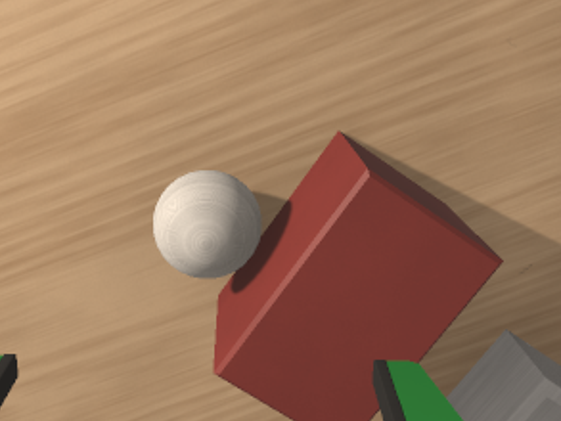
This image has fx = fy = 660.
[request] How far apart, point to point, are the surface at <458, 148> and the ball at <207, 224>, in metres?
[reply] about 0.092 m
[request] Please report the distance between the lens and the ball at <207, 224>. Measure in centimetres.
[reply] about 19.6 cm
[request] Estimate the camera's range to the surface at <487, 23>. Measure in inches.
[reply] about 8.5 in
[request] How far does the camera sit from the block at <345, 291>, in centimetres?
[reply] about 18.3 cm
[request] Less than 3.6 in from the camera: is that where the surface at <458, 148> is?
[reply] no
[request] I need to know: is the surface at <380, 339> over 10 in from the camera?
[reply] no
